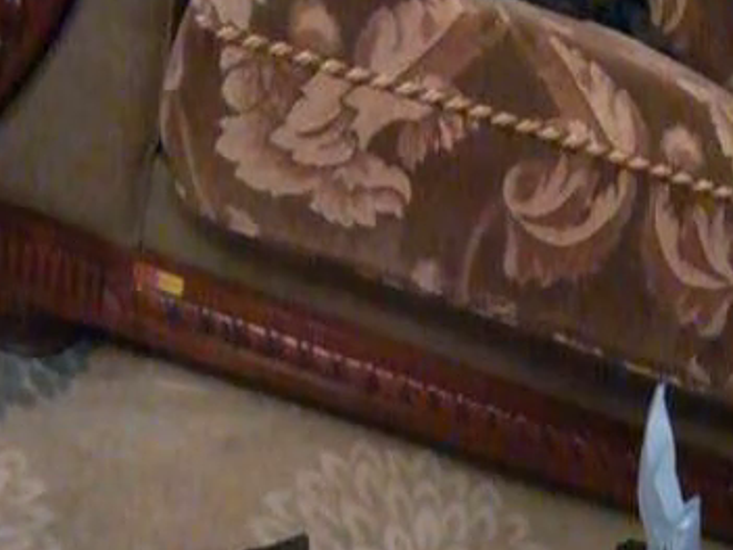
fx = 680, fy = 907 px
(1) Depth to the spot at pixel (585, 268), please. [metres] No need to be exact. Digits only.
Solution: 0.69
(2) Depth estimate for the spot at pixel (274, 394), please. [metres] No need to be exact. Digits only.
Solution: 0.97
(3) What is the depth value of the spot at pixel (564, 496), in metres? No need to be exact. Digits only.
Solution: 0.99
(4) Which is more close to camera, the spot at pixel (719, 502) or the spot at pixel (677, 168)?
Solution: spot at pixel (677, 168)
